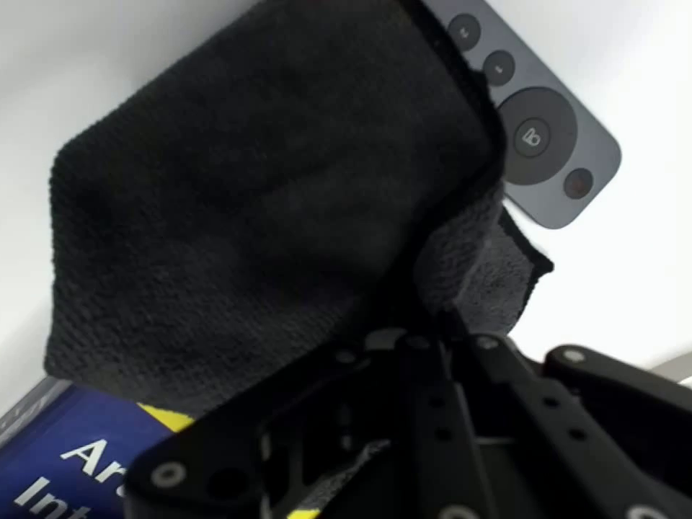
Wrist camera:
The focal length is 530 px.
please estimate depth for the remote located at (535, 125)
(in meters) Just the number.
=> 0.218
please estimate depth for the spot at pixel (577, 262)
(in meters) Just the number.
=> 0.249
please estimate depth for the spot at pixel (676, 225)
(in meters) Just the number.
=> 0.252
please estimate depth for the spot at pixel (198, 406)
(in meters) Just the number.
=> 0.148
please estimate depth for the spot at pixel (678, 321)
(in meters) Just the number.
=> 0.270
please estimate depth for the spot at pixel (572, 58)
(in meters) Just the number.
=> 0.217
